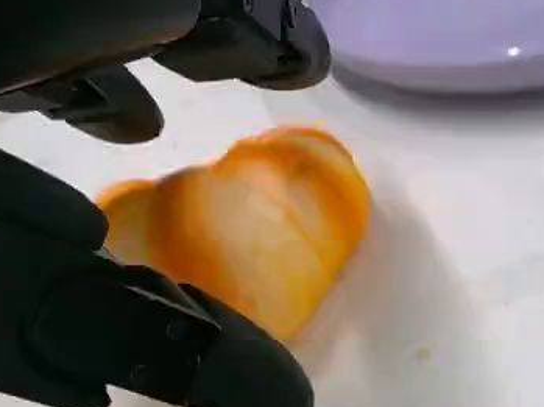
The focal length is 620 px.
Input: Estimate how far from the lens pixel (516,92) is.
1) 663 millimeters
2) 254 millimeters
3) 411 millimeters
4) 1072 millimeters
Output: 2) 254 millimeters
Input: Estimate the camera's range to pixel (381,357).
1) 113 millimeters
2) 182 millimeters
Output: 2) 182 millimeters
Input: nearer the camera? pixel (139,161) or pixel (420,251)
1) pixel (420,251)
2) pixel (139,161)
Output: 1) pixel (420,251)
